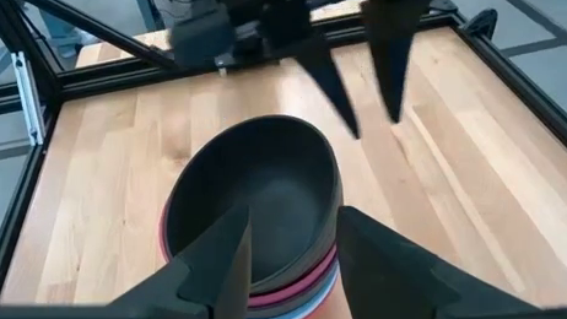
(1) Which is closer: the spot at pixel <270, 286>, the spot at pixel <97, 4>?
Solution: spot at pixel <270, 286>
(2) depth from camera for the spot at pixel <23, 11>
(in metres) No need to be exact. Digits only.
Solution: 0.59
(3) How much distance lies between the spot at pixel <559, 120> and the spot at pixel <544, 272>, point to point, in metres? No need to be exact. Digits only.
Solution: 0.23
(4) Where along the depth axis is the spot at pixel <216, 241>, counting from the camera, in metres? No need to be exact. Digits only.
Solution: 0.08
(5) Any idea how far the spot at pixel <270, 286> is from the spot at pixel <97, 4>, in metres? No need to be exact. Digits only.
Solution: 3.02
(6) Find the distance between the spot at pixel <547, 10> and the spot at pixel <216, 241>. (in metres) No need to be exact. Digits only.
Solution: 2.93
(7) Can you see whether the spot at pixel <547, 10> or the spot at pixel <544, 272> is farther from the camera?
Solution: spot at pixel <547, 10>
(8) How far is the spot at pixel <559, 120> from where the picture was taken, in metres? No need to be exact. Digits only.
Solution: 0.53
